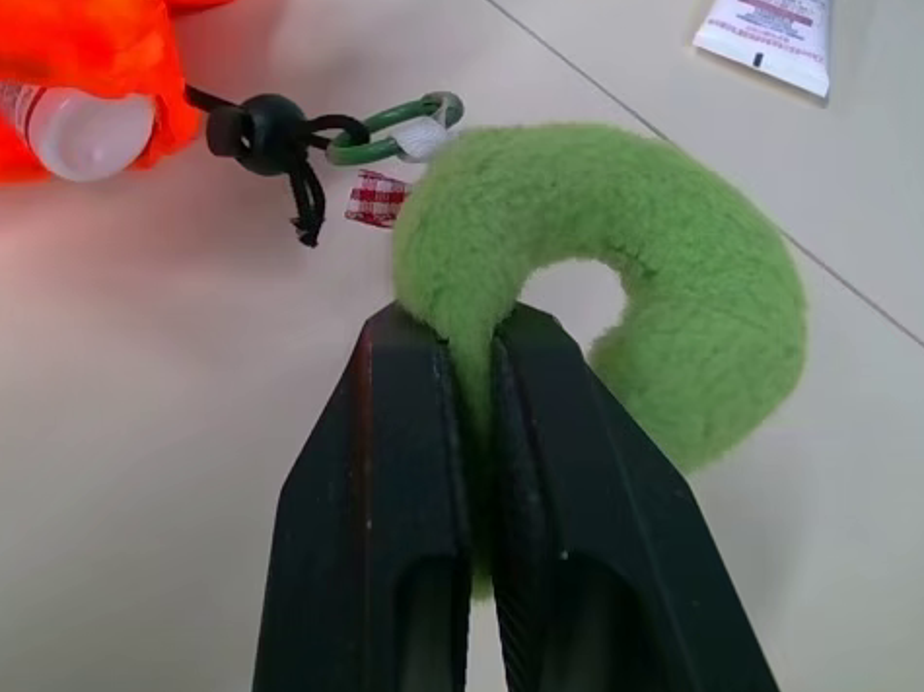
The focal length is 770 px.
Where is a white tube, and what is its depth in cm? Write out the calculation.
Location: (88, 131)
Endpoints: (16, 129), (148, 142)
Size in the image = sqrt((148 - 16)^2 + (142 - 129)^2) = 133 px
True size ≈ 3.3 cm
Depth = focal length * true size / size in the image = 770 * 3.3 / 133 = 19.1 cm
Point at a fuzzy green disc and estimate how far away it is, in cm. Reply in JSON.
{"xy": [644, 265], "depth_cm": 9.2}
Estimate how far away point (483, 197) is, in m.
0.084
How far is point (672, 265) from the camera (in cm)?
9.1
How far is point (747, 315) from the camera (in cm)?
9.0
